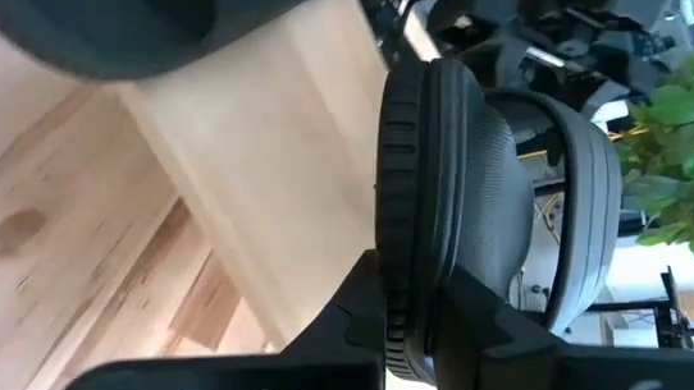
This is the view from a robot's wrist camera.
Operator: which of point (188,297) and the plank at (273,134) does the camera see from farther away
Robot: point (188,297)
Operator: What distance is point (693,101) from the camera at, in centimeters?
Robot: 37.7 cm
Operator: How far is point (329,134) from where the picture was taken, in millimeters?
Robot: 250 mm
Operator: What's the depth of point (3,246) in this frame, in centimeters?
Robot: 24.4 cm
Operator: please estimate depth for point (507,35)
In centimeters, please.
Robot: 29.3 cm
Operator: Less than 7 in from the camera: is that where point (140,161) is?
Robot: no
